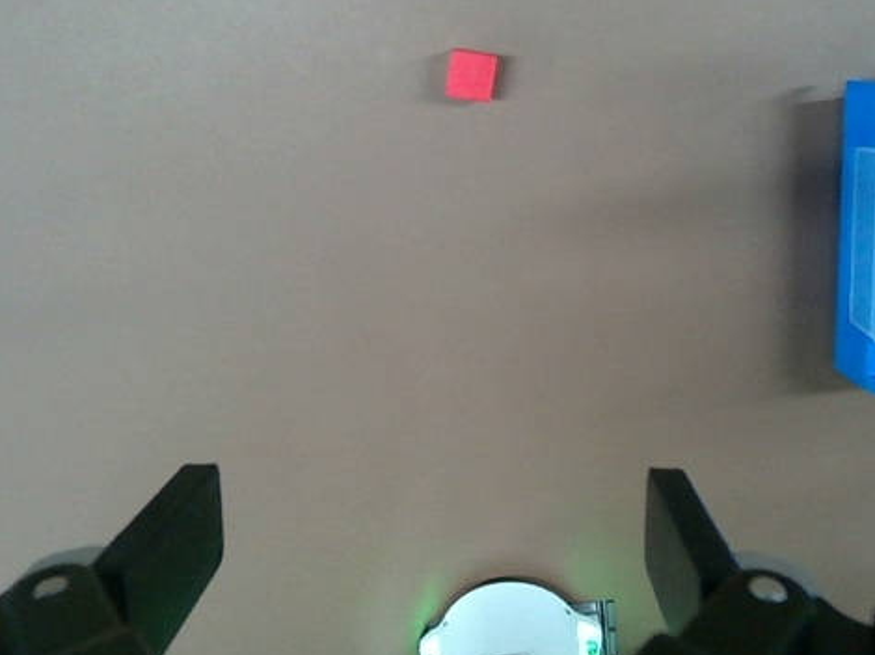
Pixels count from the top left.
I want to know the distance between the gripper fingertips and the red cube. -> About 44.1 centimeters.
